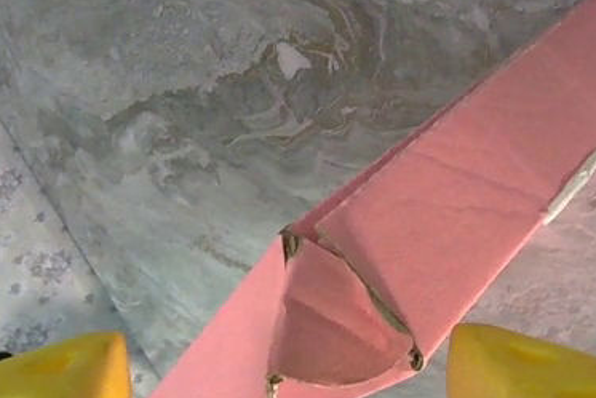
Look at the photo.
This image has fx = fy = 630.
Q: how far should the hand go to the side and up or down to be in front of the pink box at (x=504, y=154)
Give it in inches.
A: right by 1.7 in / up by 0.5 in
Q: Checking: how far is the pink box at (x=504, y=154) from my camera right now? Give it in inches.
A: 5.0 in
